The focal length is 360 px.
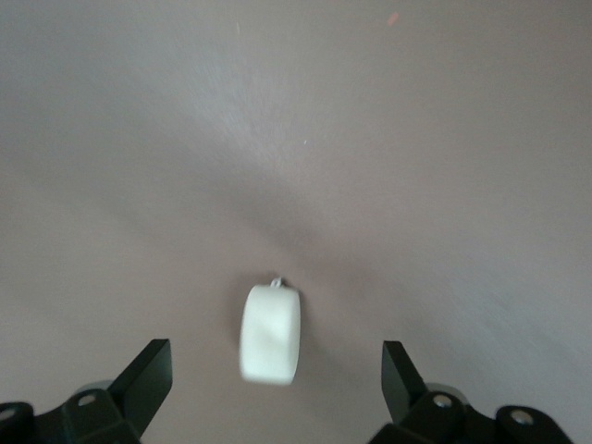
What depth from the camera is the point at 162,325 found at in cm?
26.7

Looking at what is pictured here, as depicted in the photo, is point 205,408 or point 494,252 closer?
point 494,252

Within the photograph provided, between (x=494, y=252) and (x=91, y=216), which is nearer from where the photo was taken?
(x=494, y=252)

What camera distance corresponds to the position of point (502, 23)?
0.22 m

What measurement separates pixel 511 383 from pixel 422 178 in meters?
0.16

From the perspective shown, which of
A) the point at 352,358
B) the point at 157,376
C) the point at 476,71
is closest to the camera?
the point at 157,376

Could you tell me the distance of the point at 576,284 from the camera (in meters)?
0.23

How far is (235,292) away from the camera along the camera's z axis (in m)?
0.26

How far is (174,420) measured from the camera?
275 mm

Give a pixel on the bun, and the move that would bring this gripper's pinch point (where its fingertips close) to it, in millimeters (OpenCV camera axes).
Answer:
[271, 333], offset (-7, 6, 64)

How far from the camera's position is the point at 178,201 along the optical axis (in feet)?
0.84

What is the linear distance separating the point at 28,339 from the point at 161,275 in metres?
0.12

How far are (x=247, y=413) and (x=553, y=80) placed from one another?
0.31m

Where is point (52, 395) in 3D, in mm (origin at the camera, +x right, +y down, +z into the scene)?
(-197, 135, 283)

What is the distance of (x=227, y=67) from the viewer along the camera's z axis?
242 millimetres

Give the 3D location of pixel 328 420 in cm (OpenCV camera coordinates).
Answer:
(2.2, 14.3, 26.2)

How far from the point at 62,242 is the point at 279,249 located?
166 millimetres

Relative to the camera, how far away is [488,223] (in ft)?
0.78
